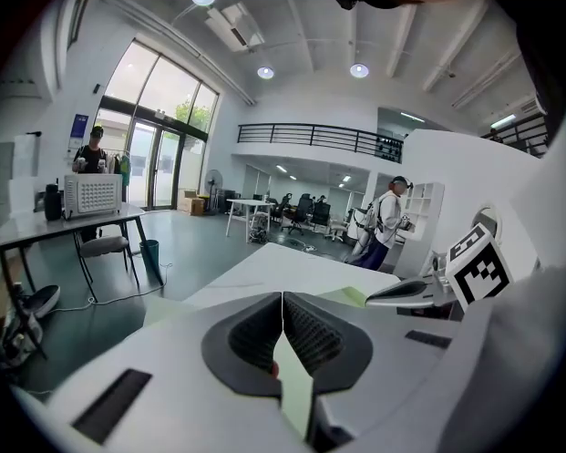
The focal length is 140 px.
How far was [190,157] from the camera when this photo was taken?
4.20 m

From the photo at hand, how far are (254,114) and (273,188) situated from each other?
447.0 cm

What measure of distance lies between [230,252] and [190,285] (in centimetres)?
102.1

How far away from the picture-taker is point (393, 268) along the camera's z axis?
110.74 inches

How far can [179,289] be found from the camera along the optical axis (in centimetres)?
123.8

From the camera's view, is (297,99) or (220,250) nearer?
(220,250)

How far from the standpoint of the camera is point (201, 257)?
197.3cm

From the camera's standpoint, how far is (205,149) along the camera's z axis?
462.5cm

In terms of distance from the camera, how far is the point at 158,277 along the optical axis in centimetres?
115.3

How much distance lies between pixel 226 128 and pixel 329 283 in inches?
265.63

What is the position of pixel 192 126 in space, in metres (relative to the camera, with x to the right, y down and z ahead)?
(-3.204, -3.563, 3.734)

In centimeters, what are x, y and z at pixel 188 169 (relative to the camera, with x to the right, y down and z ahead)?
(-350.3, -212.1, 430.3)

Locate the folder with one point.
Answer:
(295, 395)

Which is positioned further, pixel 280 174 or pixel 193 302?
pixel 280 174

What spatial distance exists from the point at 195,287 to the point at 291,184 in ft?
26.01

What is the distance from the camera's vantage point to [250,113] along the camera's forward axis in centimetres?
535.3

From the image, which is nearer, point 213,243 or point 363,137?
point 213,243

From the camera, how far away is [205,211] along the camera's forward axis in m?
4.76
